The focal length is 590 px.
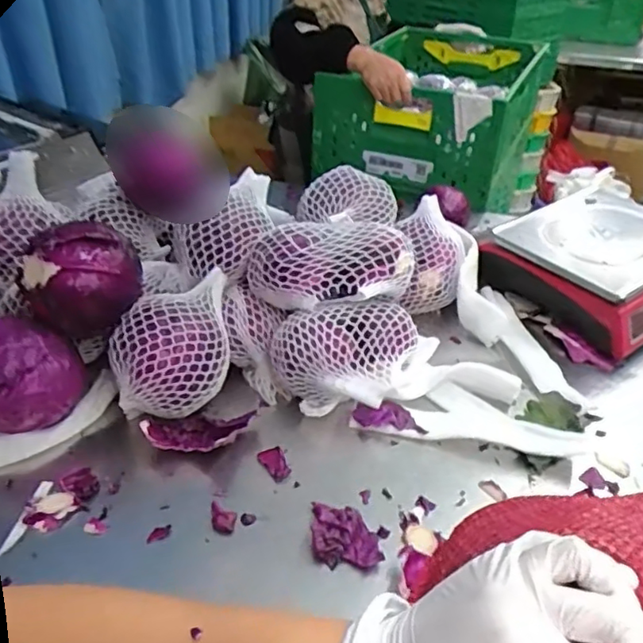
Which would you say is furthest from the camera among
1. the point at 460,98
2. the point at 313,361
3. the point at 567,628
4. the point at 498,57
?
the point at 498,57

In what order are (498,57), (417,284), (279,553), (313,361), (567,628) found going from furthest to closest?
(498,57) → (417,284) → (313,361) → (279,553) → (567,628)

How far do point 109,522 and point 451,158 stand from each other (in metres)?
1.11

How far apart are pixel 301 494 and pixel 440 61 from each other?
2238 millimetres

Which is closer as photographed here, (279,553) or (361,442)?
(279,553)

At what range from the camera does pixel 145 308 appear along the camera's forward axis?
69.1 centimetres

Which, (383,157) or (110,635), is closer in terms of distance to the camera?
(110,635)

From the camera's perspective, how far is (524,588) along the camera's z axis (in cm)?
25.4

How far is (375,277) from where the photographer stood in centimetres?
76.1

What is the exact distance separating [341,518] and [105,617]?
0.998ft

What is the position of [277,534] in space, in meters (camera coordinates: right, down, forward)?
(-0.044, 0.212, 0.591)

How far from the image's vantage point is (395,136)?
1.47 m

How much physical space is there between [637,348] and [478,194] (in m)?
0.65

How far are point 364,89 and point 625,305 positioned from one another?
3.099 ft

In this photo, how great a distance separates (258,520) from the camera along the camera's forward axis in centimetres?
60.2

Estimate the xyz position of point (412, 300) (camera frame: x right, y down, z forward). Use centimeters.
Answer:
(14.2, -3.3, 92.4)

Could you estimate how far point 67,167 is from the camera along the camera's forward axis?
1.14 meters

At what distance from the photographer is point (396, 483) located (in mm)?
649

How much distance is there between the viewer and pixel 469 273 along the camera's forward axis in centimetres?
93.8

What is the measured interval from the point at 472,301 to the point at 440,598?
0.65 metres

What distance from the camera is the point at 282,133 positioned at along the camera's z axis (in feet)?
8.07

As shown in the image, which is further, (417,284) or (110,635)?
(417,284)

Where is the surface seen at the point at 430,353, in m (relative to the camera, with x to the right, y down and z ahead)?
(0.151, 0.045, 0.822)
